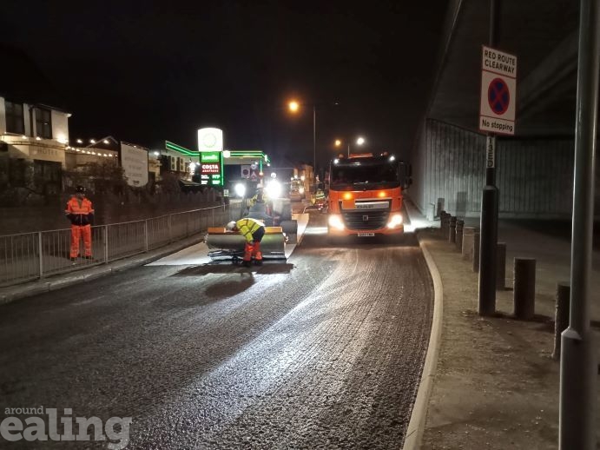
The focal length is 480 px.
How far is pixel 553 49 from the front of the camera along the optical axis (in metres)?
15.1

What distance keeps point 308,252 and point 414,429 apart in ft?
36.5

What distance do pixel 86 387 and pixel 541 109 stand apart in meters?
21.7

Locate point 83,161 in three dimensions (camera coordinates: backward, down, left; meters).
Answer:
(-36.44, -4.81, 16.28)

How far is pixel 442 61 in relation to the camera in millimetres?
16375

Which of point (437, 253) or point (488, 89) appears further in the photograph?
point (437, 253)

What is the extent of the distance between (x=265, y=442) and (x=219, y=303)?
15.5 ft

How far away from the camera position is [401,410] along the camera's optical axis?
4.24 meters

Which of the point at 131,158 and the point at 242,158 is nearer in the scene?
the point at 131,158

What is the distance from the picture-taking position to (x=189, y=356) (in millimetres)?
5645

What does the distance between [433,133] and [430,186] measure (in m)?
2.97

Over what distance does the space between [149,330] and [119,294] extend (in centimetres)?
285

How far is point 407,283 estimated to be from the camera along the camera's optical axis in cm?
993

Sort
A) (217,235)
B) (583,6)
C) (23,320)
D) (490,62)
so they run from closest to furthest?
(583,6)
(490,62)
(23,320)
(217,235)

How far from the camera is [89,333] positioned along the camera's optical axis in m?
6.64

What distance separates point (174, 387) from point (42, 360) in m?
1.90

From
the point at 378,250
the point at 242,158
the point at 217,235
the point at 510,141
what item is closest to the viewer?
the point at 217,235

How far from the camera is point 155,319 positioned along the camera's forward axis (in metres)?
7.34

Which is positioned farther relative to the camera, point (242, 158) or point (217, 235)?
point (242, 158)

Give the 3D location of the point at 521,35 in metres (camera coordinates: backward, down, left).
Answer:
(-13.70, -5.37, -6.27)

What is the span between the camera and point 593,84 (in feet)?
9.50

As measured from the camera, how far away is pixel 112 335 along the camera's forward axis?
6.51 meters

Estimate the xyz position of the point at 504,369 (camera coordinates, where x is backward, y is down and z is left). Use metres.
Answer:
(-4.96, 1.48, -2.09)
